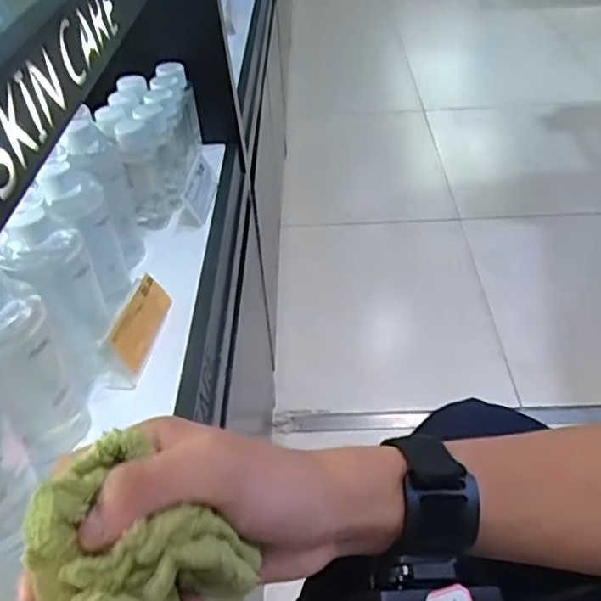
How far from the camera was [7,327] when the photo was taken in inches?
14.83

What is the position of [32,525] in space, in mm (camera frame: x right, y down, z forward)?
(-95, 80, 227)

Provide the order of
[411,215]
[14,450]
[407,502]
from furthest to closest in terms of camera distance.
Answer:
1. [411,215]
2. [14,450]
3. [407,502]

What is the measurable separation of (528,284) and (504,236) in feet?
0.420

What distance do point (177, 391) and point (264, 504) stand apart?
24.4 cm

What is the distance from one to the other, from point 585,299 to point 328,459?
1355 mm

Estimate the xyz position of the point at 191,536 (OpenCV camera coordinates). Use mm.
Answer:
(-40, 86, 234)

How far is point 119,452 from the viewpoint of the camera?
10.01 inches

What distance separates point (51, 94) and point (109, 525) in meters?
0.173

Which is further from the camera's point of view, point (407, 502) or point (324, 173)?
point (324, 173)

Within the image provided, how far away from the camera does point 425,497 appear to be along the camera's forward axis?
288 mm

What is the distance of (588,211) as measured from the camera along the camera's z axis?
1.483 metres

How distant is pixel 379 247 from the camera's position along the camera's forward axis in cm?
136.5

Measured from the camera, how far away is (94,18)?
12.67 inches

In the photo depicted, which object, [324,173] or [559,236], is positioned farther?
[324,173]

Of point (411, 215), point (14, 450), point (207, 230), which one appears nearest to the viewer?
point (14, 450)

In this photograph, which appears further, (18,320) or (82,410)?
(82,410)

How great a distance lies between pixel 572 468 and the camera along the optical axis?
1.024ft

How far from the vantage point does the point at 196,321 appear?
1.740 feet

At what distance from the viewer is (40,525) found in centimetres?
22.5

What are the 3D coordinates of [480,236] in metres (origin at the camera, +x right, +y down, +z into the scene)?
(0.401, -0.143, 1.420)

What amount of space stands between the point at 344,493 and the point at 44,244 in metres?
0.270

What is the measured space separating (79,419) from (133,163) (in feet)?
0.851
